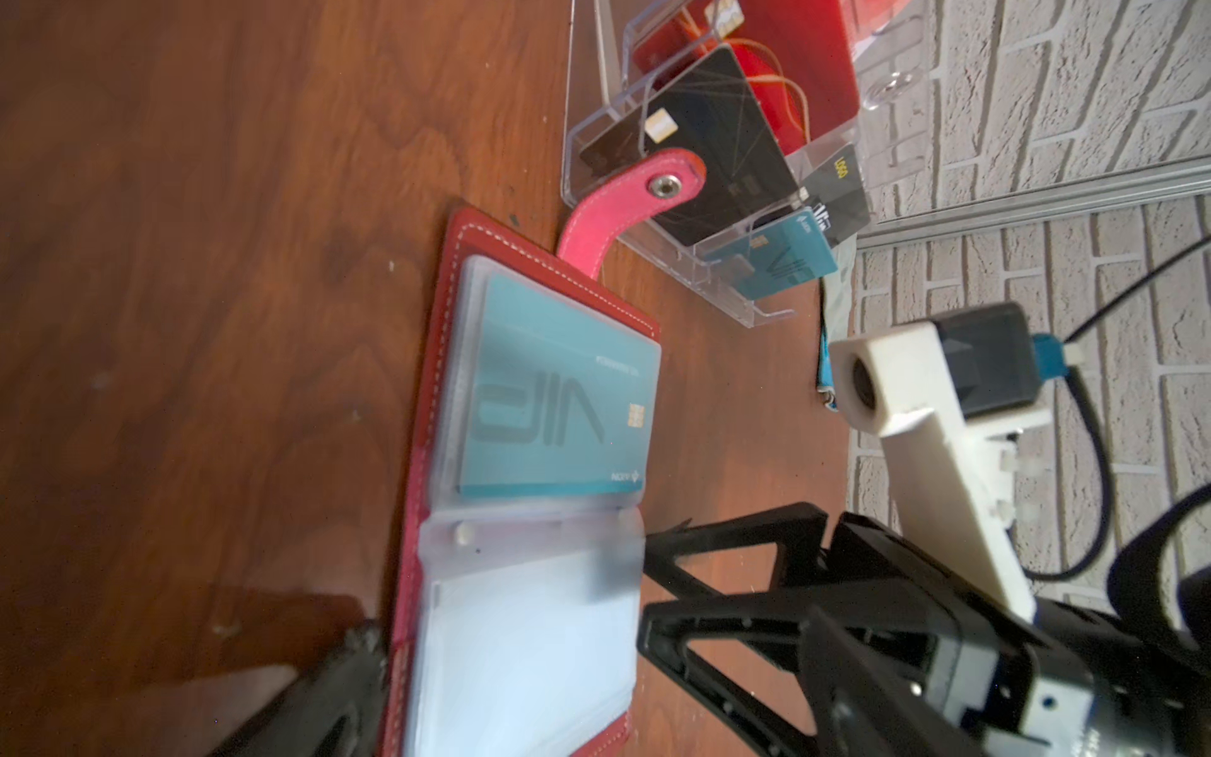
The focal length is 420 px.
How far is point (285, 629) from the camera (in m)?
0.086
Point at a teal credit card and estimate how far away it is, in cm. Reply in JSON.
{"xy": [565, 369], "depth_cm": 13.5}
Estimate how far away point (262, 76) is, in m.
0.083
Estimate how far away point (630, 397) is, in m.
0.162
